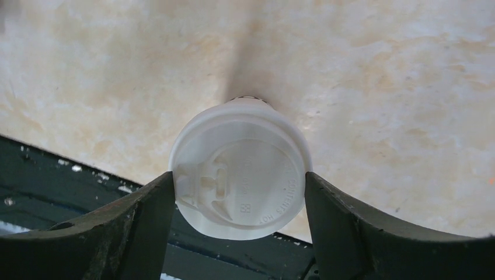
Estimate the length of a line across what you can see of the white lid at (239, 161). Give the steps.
Real size ≈ 8.0 cm
Edges: (228, 102), (254, 238)
Apparent size = sqrt((254 - 228)^2 + (238 - 102)^2) = 138 px
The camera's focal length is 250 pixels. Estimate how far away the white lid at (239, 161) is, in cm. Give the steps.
Distance from the camera = focal length * real size / apparent size = 250 * 8.0 / 138 = 14.5 cm
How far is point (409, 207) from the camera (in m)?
0.299
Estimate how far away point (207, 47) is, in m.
0.246
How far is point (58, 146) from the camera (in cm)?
28.8
